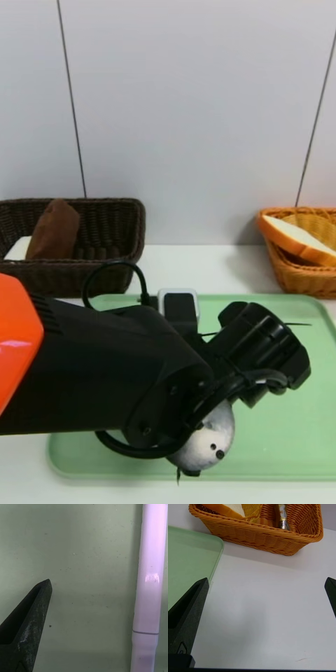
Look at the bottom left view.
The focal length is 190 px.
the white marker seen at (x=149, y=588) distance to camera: 0.106 m
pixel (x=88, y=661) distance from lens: 0.117 m
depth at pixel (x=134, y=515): 0.114 m
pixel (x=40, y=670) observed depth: 0.122 m
